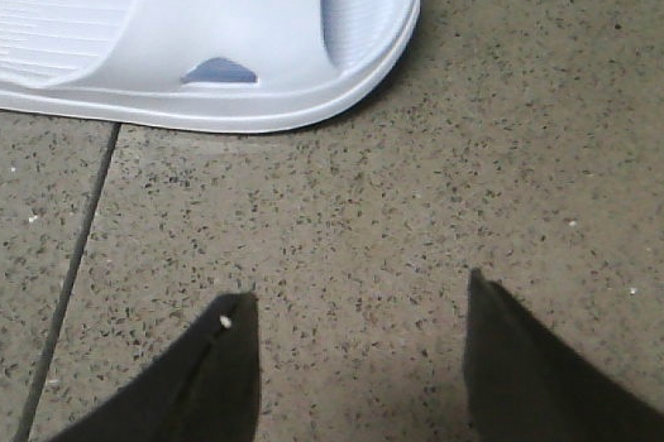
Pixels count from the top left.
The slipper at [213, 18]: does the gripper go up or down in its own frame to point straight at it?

up

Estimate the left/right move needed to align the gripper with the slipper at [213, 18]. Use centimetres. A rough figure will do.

left by 6

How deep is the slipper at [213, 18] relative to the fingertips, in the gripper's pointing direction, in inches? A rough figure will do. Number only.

6

